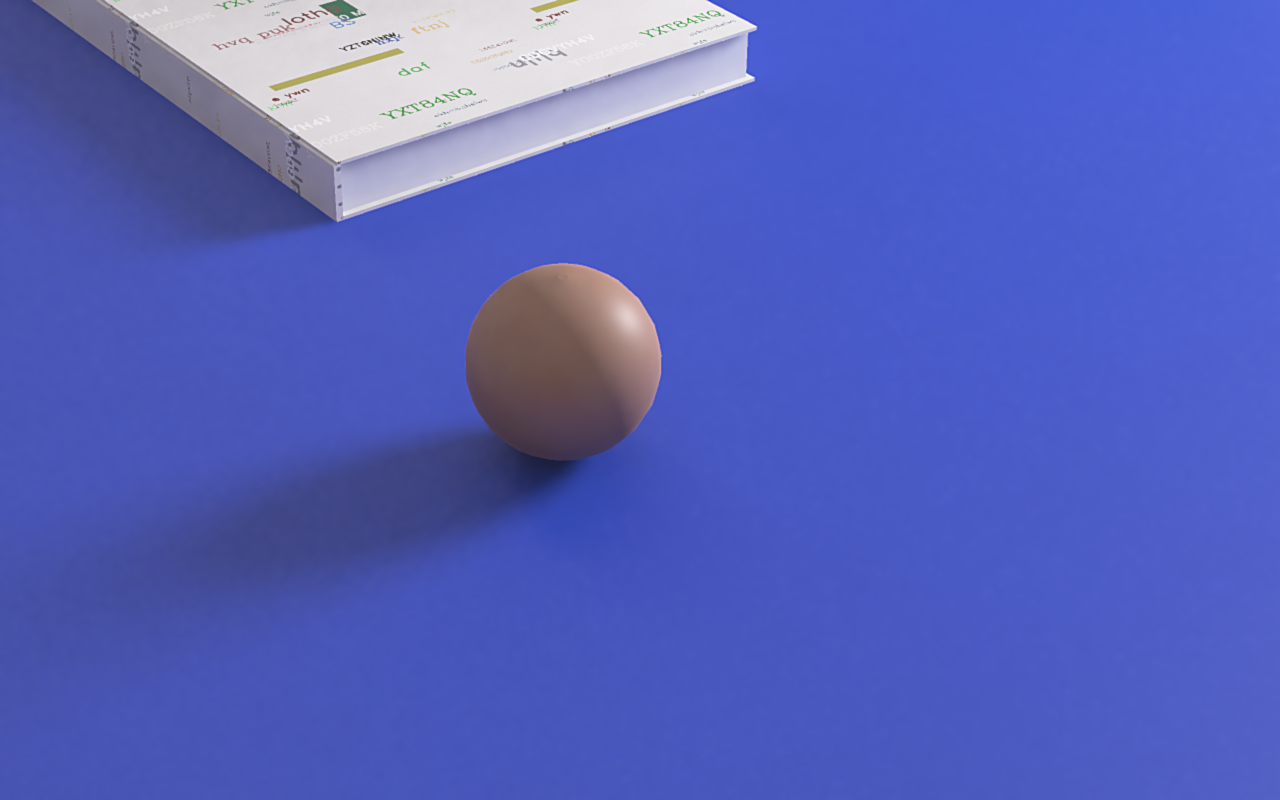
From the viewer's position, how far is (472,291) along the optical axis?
59.9 cm

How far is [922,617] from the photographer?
49.4 cm

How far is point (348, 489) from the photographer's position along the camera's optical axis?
52.8 centimetres

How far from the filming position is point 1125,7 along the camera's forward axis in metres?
0.749

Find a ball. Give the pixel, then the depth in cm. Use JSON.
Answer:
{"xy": [562, 362], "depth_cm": 51.1}

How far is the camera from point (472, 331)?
52.6 centimetres

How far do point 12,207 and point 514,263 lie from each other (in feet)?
0.437

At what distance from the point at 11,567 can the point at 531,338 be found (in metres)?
0.117

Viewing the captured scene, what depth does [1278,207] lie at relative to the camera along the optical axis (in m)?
0.642

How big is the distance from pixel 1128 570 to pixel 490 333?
0.468 ft

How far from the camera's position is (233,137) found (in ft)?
2.163

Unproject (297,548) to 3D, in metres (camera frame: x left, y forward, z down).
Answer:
(0.071, 0.510, 0.031)

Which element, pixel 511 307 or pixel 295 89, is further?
pixel 295 89

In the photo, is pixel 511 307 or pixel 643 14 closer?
pixel 511 307

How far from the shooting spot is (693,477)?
534mm

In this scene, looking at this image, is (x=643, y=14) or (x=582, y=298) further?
(x=643, y=14)

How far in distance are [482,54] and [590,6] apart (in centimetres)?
4.4

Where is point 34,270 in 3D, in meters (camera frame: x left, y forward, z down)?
(0.150, 0.604, -0.032)
